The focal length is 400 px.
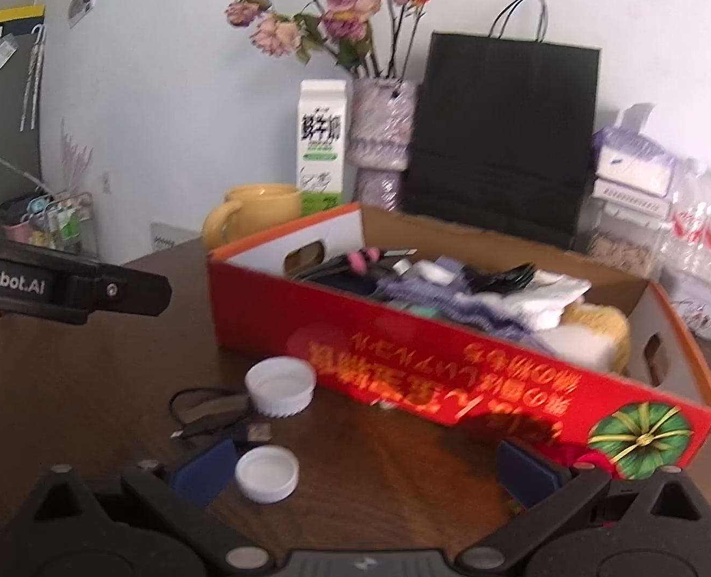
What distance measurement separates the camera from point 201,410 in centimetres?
21.7

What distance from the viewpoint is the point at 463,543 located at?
149mm

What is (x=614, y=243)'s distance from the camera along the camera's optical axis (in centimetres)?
44.0

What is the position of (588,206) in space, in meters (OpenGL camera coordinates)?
(0.308, 0.120, -0.466)

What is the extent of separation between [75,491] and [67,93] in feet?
7.375

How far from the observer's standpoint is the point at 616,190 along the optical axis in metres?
0.395

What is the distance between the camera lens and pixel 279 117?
2.733ft

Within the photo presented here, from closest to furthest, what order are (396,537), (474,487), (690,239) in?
(396,537) < (474,487) < (690,239)

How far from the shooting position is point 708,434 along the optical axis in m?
0.137

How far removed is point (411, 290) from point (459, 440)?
93mm

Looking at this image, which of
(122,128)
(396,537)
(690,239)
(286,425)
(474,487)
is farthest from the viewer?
(122,128)

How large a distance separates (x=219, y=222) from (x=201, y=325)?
0.141 m

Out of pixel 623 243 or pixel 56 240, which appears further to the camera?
pixel 56 240

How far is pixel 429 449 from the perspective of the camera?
0.673 feet

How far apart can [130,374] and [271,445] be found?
0.416 feet

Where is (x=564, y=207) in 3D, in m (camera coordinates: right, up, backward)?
(0.270, 0.114, -0.470)

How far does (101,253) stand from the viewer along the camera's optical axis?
1555 millimetres

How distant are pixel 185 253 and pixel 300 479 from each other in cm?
38.4

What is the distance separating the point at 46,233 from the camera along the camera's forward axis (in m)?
1.354

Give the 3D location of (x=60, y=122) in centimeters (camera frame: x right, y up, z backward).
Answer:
(-156.0, 95.4, -158.0)

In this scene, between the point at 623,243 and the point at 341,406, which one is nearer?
the point at 341,406

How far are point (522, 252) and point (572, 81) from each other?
10.45 inches

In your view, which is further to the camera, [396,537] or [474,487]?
[474,487]
